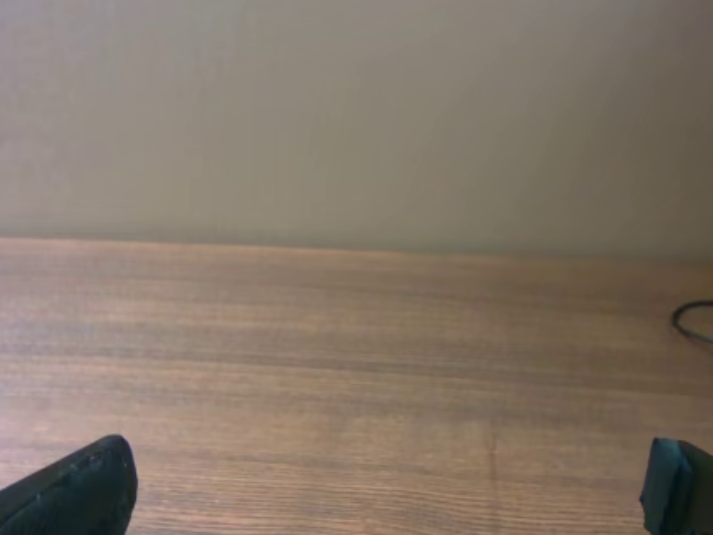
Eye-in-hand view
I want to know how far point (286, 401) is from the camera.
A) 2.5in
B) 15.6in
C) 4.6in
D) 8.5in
B) 15.6in

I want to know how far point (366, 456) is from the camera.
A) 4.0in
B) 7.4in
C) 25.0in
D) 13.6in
D) 13.6in

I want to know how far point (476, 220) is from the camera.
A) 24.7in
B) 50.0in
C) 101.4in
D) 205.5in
A) 24.7in

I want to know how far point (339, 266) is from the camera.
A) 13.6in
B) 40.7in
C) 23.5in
C) 23.5in

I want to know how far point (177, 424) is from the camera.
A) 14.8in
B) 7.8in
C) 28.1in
A) 14.8in

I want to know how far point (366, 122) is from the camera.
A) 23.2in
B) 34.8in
A) 23.2in

